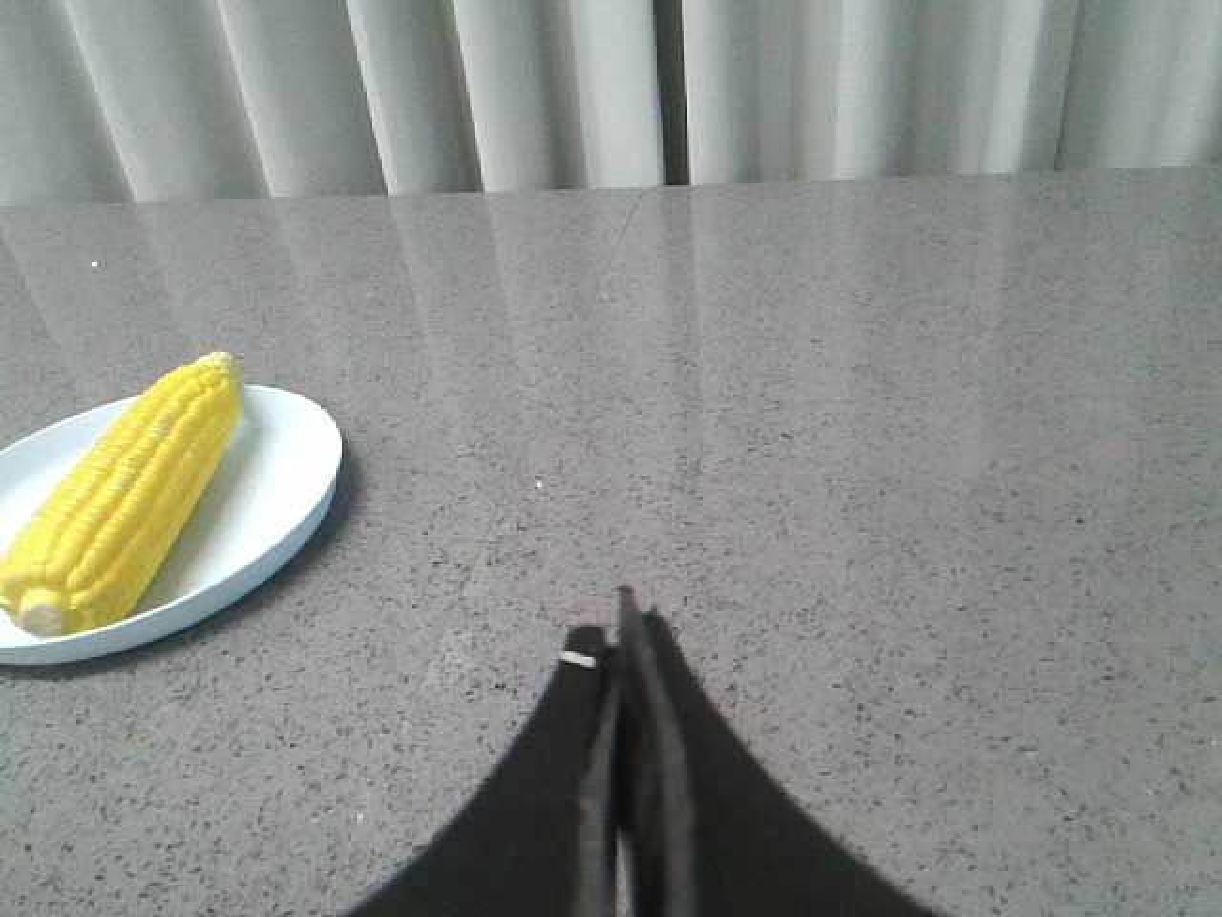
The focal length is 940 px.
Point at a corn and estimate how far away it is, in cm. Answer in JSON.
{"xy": [79, 568], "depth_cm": 34.5}
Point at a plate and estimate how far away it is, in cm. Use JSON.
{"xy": [264, 501], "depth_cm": 42.7}
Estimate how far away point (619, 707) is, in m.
0.091
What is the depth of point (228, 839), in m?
0.287
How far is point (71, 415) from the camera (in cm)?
52.4
